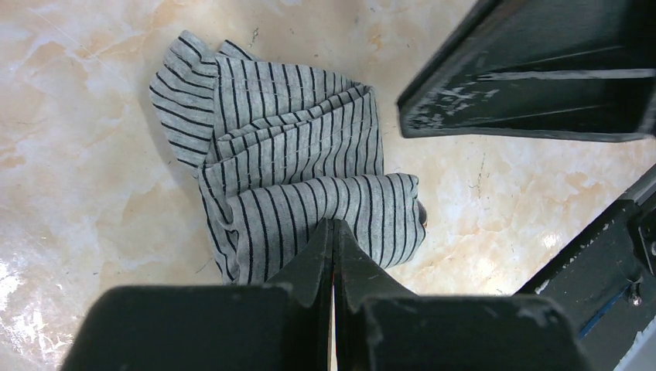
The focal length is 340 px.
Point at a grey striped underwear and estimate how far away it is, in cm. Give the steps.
Position in the image: (269, 124)
Edge pixels: (199, 184), (376, 113)
Size in pixels = sqrt((376 - 199)**2 + (184 - 113)**2) = 191 px
Actual size ~ 9.4 cm
Distance from the camera = focal length * actual size / size in pixels = 340 * 9.4 / 191 = 16.7 cm
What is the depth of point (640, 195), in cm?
31.6
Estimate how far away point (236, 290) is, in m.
0.036
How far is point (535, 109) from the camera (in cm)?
11.8
